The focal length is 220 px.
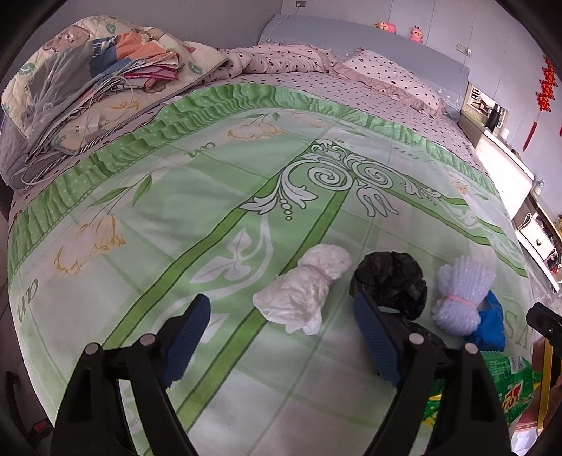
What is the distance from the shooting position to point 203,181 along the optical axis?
0.266 metres

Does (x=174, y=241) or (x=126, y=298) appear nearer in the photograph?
(x=126, y=298)

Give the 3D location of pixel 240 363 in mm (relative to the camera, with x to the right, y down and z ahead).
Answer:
(-30, 93, 139)

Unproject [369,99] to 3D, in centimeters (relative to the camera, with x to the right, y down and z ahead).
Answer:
(44.5, -70.0, 85.0)

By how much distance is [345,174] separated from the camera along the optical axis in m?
0.317

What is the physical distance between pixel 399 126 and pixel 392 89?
0.874 metres

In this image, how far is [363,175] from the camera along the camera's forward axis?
32.1cm

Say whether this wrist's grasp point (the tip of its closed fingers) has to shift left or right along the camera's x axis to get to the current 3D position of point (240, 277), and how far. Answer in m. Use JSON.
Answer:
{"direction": "left", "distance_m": 0.036}

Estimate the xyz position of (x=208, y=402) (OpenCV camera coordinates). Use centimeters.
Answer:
(-5.2, 11.8, 11.6)

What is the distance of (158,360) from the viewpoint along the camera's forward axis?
62 millimetres

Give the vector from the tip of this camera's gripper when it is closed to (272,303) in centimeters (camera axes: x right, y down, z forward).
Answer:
(-0.6, 1.1, 1.9)

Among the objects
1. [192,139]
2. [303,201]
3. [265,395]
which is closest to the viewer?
[265,395]

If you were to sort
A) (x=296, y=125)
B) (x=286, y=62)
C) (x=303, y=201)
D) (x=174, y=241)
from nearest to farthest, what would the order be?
1. (x=174, y=241)
2. (x=303, y=201)
3. (x=296, y=125)
4. (x=286, y=62)

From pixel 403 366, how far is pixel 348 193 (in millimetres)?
256

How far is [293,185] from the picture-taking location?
0.284 metres

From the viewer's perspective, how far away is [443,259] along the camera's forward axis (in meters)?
0.226

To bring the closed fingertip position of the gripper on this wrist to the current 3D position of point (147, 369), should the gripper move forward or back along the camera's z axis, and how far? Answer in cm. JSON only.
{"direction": "back", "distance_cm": 7.7}

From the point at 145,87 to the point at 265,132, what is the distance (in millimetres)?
455

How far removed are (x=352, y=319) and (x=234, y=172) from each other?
237mm

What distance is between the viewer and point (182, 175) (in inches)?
10.54

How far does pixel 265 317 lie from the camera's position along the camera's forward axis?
16.5 cm

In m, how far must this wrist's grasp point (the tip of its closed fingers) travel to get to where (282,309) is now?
0.021

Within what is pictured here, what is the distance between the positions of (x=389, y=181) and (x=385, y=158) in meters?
0.092

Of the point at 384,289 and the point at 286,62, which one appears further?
the point at 286,62

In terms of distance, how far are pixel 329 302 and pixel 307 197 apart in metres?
0.142

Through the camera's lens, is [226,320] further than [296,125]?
No

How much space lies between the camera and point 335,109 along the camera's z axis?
55.5 cm
